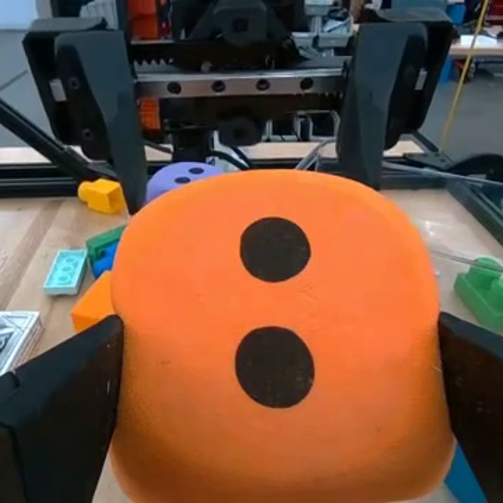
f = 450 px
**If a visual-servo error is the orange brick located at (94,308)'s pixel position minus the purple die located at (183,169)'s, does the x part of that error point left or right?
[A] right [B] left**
[B]

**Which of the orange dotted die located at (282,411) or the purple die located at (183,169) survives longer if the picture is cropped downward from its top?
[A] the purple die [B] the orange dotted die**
[B]

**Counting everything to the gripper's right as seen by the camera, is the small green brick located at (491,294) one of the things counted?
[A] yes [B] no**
[A]

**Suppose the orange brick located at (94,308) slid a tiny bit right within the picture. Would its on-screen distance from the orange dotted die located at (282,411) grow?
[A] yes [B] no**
[B]

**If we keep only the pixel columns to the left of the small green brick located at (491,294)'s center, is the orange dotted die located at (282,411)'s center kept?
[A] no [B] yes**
[B]

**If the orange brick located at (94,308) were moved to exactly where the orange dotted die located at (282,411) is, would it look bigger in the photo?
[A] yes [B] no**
[A]

